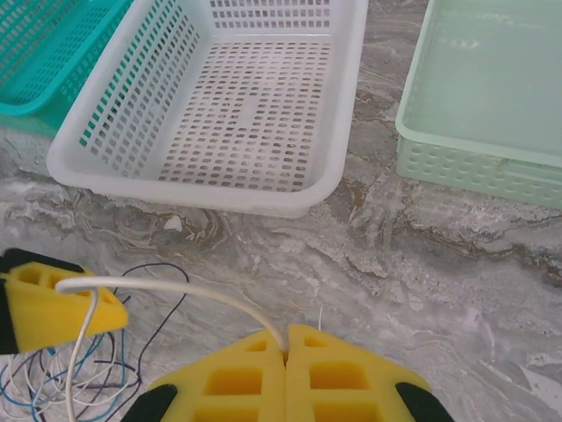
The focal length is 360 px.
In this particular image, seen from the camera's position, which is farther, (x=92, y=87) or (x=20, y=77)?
(x=20, y=77)

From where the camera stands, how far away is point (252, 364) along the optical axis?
0.234 feet

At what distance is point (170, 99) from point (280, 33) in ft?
0.584

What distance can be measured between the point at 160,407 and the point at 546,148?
426 millimetres

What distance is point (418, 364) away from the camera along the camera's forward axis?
0.947 feet

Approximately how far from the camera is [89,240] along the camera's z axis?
1.291 feet

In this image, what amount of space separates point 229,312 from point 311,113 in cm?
24.3

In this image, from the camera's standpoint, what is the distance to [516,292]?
30.2cm

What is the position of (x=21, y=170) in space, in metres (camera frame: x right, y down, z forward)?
(-0.340, -0.053, 0.460)

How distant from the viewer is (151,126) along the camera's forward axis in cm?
41.9

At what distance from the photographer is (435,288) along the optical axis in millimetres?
314

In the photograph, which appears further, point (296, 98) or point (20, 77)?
point (20, 77)

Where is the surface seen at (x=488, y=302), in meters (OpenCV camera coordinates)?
(0.178, 0.079, 0.301)

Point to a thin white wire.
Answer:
(172,288)

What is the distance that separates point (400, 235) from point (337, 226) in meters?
0.061

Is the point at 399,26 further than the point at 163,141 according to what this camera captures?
Yes

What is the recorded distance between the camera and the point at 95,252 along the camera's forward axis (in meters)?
0.385

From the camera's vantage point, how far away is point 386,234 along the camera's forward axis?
0.343 m
